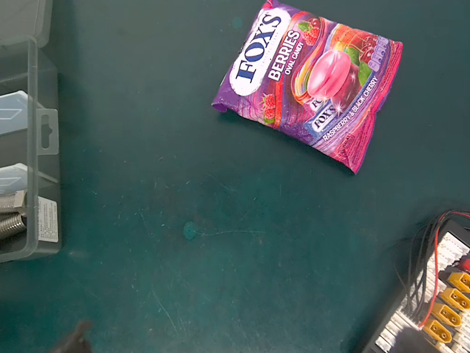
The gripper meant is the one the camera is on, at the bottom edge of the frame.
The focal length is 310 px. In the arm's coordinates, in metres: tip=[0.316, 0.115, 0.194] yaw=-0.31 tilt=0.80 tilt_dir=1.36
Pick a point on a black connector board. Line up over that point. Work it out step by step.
Black connector board: pixel (446, 315)
Spot straight below the gripper: (259, 307)
Offset right in the picture: about 0.141 m
Offset up in the picture: about -0.004 m
Picture right, in the arm's axes = (cos(yaw), sin(yaw)) = (cos(-0.31), sin(-0.31)) = (0.952, -0.305)
Picture up, in the arm's axes = (-sin(yaw), cos(yaw)) = (0.305, 0.952)
Move = offset right * picture right + offset up * picture up = 0.141 * (0.952, -0.305) + (-0.004) * (0.305, 0.952) = (0.133, -0.047) m
Goal = tip + move = (0.316, 0.115) + (0.133, -0.047) = (0.449, 0.068) m
Length of the move = sqrt(0.133^2 + (-0.047)^2) = 0.141 m
Lined up before the move (within 0.02 m)? 0.141 >= 0.02, so no
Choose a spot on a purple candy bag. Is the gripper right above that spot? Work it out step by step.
Purple candy bag: pixel (309, 81)
Spot straight below the gripper: (259, 307)
Offset right in the picture: about 0.051 m
Offset up in the picture: about 0.182 m
Picture right, in the arm's axes = (cos(yaw), sin(yaw)) = (cos(-0.31), sin(-0.31)) = (0.952, -0.305)
Picture up, in the arm's axes = (-sin(yaw), cos(yaw)) = (0.305, 0.952)
Move = offset right * picture right + offset up * picture up = 0.051 * (0.952, -0.305) + 0.182 * (0.305, 0.952) = (0.104, 0.158) m
Goal = tip + move = (0.316, 0.115) + (0.104, 0.158) = (0.420, 0.273) m
Length of the move = sqrt(0.104^2 + 0.158^2) = 0.189 m
Lined up (within 0.02 m)? 0.189 >= 0.02, so no
